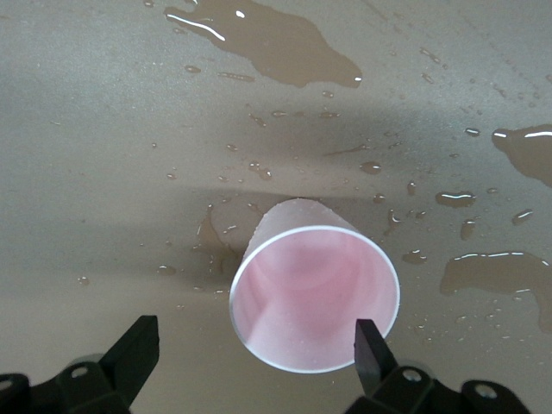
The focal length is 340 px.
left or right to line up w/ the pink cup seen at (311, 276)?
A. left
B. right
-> B. right
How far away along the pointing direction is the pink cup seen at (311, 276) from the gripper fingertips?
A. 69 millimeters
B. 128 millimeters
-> A. 69 millimeters
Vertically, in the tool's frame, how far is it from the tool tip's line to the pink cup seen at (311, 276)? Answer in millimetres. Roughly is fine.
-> Up by 11 millimeters
